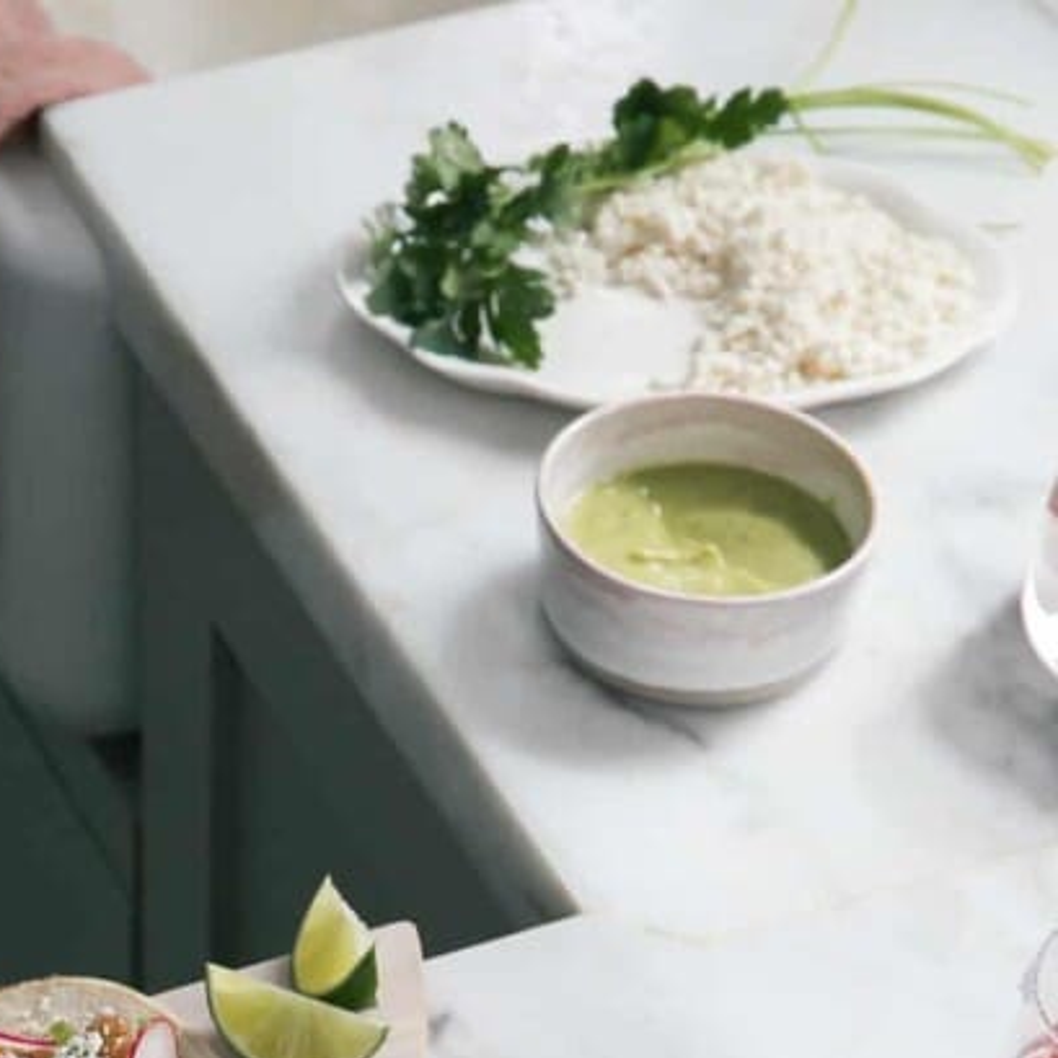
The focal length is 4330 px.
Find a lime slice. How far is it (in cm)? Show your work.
Pixel: (288, 1028)
Edges: (208, 999), (368, 1056)
Span in the image = √((368 - 208)² + (1056 - 999)²) = 170 px
True span ≈ 5.4 cm
Distance = focal length · true span / span in the image = 4330 · 5.4 / 170 = 137.5 cm
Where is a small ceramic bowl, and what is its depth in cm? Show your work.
Pixel: (684, 622)
Edges: (647, 694), (751, 402)
Span in the image = √((751 - 647)² + (694 - 402)²) = 310 px
True span ≈ 10.5 cm
Distance = focal length · true span / span in the image = 4330 · 10.5 / 310 = 146.7 cm
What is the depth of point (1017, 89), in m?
1.730
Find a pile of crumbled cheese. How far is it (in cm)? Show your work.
Pixel: (772, 270)
Edges: (549, 234), (968, 316)
Span in the image = √((968 - 549)² + (316 - 234)²) = 427 px
True span ≈ 15.9 cm
Distance = focal length · true span / span in the image = 4330 · 15.9 / 427 = 161.2 cm
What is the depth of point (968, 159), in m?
1.698
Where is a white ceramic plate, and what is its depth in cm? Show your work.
Pixel: (668, 329)
Edges: (373, 329), (1010, 283)
Span in the image = √((1010 - 373)² + (329 - 283)²) = 639 px
True span ≈ 23.6 cm
Distance = focal length · true span / span in the image = 4330 · 23.6 / 639 = 159.9 cm
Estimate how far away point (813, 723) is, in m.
1.483
